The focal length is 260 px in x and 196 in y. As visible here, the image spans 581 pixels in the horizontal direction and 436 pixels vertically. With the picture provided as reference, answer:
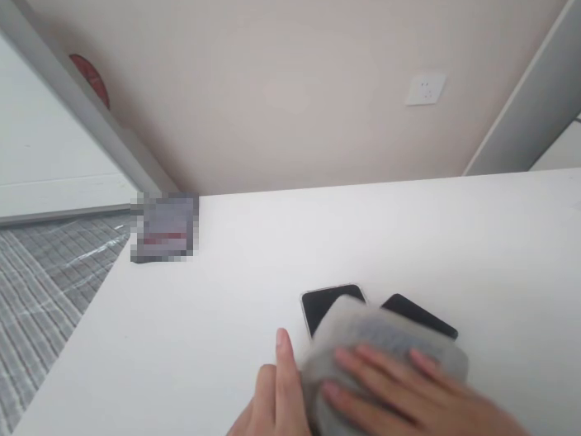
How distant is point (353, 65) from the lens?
62.7 cm

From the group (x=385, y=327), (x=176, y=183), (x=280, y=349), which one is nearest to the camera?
(x=280, y=349)

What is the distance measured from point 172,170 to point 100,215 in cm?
24.0

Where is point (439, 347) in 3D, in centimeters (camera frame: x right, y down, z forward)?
(13.6, 15.7, 23.1)

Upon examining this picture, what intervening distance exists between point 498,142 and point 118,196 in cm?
105.0

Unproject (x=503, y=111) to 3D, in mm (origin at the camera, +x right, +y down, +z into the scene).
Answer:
(600, -399, 681)

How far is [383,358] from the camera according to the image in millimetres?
225

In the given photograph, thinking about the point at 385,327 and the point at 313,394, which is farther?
the point at 385,327

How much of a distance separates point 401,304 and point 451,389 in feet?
0.30

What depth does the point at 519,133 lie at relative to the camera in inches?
25.84

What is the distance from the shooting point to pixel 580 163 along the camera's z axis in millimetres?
948

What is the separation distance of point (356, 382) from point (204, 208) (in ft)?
1.22

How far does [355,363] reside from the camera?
8.80 inches

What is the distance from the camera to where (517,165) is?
0.70 m

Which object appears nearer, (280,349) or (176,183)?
(280,349)

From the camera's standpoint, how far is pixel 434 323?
0.821ft

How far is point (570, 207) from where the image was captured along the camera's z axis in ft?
1.19

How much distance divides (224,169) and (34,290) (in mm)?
544

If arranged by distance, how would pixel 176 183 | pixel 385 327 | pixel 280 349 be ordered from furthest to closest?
pixel 176 183 > pixel 385 327 > pixel 280 349

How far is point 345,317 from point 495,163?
0.83m

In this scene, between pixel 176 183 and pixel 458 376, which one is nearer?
pixel 458 376

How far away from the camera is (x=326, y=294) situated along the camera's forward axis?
293 mm

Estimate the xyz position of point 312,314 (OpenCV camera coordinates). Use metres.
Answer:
(0.024, 0.135, 0.280)
